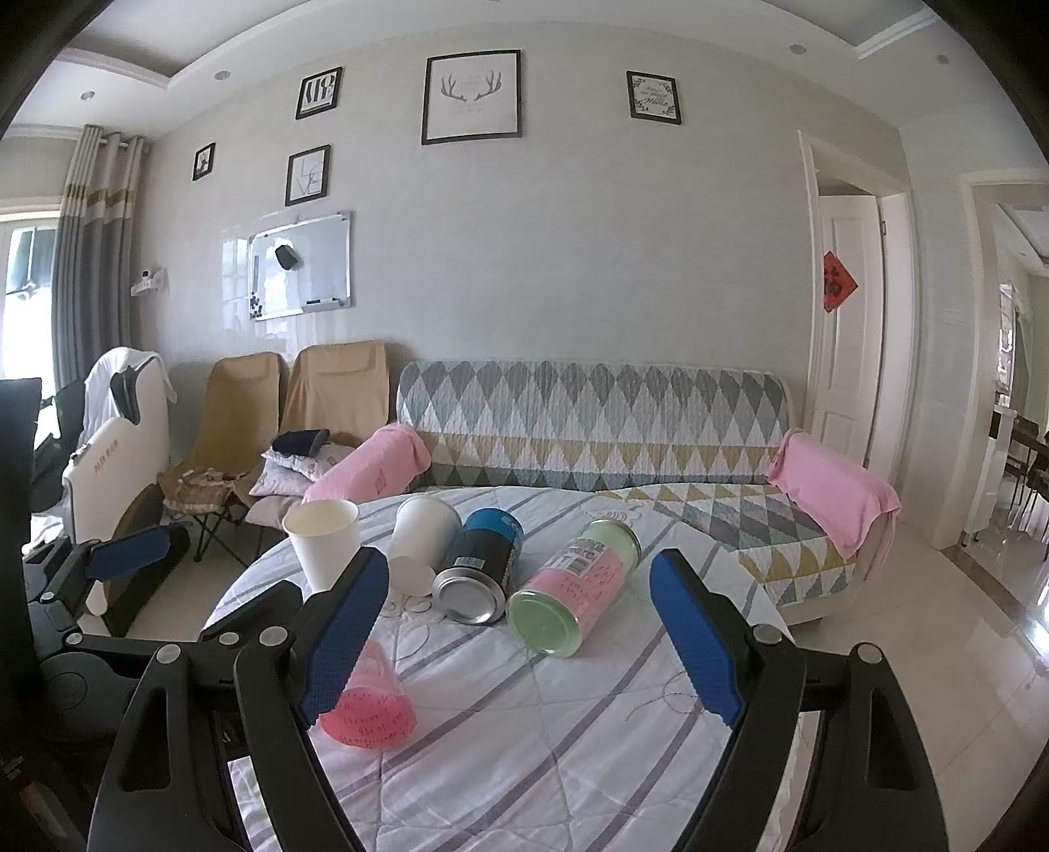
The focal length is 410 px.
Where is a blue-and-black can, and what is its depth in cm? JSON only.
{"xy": [471, 590], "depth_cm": 31.6}
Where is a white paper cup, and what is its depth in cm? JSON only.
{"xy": [322, 531], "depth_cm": 33.0}
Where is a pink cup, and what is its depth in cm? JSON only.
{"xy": [373, 714], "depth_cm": 19.6}
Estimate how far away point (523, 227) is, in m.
1.439
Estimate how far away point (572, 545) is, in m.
0.339
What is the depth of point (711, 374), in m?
1.487
